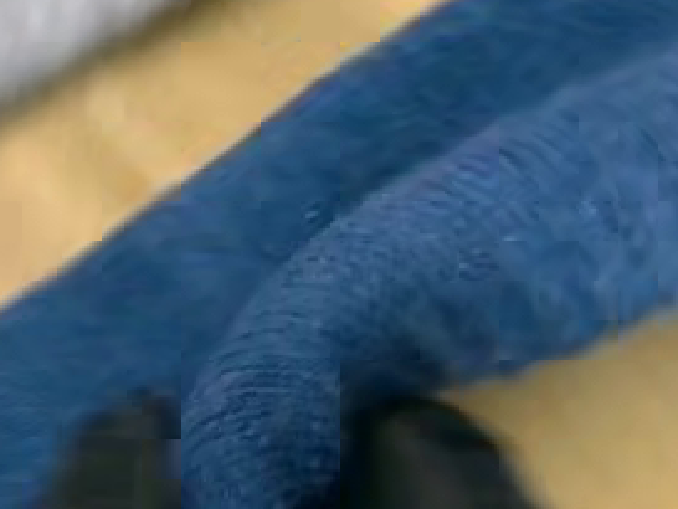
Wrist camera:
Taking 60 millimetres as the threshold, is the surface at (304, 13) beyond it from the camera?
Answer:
yes
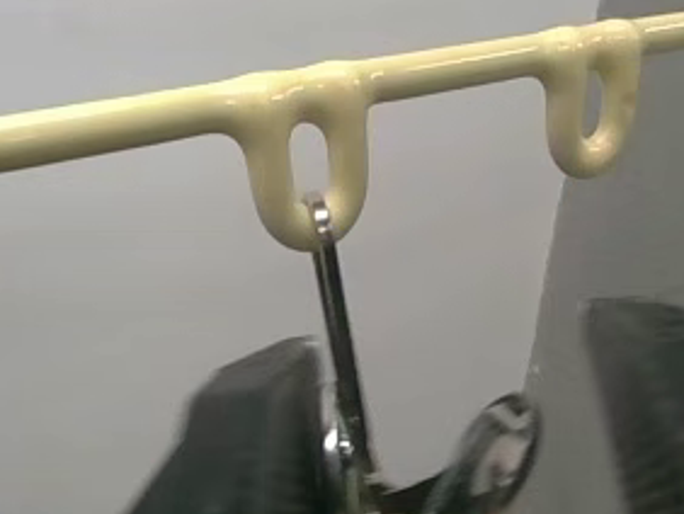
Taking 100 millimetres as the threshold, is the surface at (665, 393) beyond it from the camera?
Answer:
no
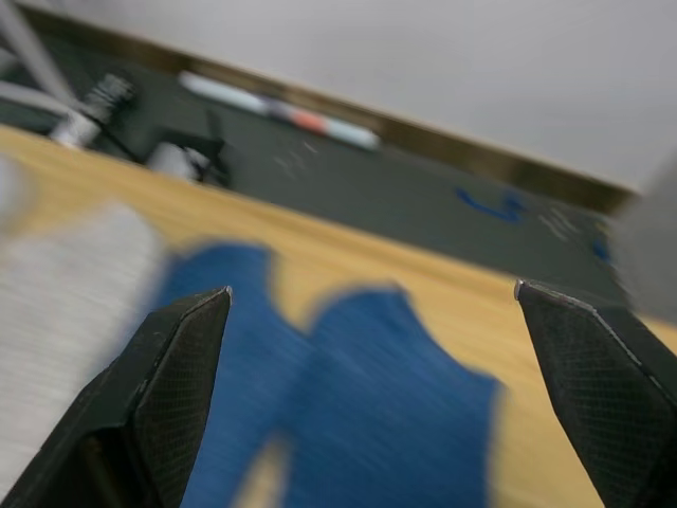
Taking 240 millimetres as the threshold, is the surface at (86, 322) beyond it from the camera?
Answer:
no
